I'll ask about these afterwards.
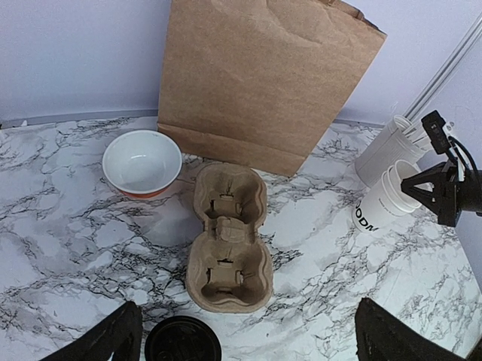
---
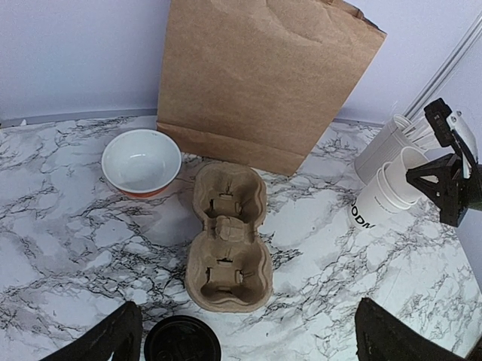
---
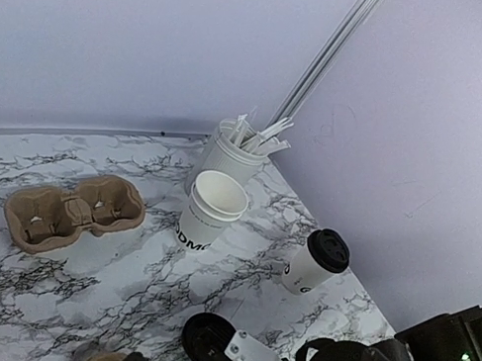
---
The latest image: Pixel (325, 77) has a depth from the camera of 87.7 cm.
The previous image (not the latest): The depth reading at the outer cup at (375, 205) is 41.2 cm.
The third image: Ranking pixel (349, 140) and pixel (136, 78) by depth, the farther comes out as pixel (349, 140).
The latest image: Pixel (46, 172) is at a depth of 50.8 cm.
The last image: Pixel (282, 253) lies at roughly 66.8 cm from the camera.
